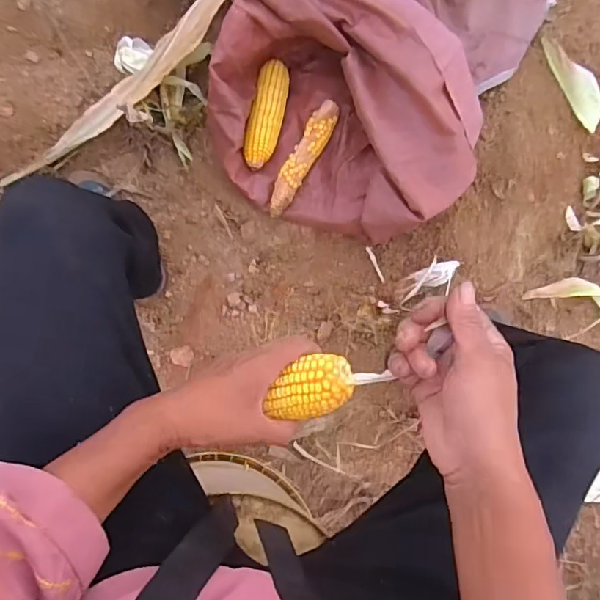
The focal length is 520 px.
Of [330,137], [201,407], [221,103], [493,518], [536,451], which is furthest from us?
[330,137]

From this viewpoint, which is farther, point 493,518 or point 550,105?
point 550,105

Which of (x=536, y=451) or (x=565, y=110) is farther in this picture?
(x=565, y=110)

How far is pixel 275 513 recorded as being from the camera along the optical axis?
0.510 metres

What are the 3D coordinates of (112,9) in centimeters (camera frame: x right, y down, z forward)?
(-30.8, -47.8, 85.3)

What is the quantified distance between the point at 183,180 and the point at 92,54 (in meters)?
0.244

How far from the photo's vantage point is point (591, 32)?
992 millimetres

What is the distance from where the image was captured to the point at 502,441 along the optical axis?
302 mm

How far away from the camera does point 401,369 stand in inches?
13.37

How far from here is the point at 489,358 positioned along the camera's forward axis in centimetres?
30.7

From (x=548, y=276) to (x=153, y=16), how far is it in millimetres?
824

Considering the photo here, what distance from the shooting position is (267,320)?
87.3 cm

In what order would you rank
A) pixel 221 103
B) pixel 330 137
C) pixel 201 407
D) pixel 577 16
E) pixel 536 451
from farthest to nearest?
pixel 577 16, pixel 330 137, pixel 221 103, pixel 536 451, pixel 201 407

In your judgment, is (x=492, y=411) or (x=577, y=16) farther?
(x=577, y=16)

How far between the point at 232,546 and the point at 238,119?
0.599m

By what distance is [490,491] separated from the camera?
0.303 meters

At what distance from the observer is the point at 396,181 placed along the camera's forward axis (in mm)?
752

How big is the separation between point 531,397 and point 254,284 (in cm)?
50.5

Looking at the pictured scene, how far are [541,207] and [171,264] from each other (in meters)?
0.653

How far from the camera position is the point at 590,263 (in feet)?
3.098

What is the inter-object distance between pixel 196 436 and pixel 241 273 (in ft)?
1.714

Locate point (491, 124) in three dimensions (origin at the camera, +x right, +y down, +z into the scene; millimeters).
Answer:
(329, -301, 890)

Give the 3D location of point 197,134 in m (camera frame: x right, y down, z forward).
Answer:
(-0.176, -0.284, 0.892)
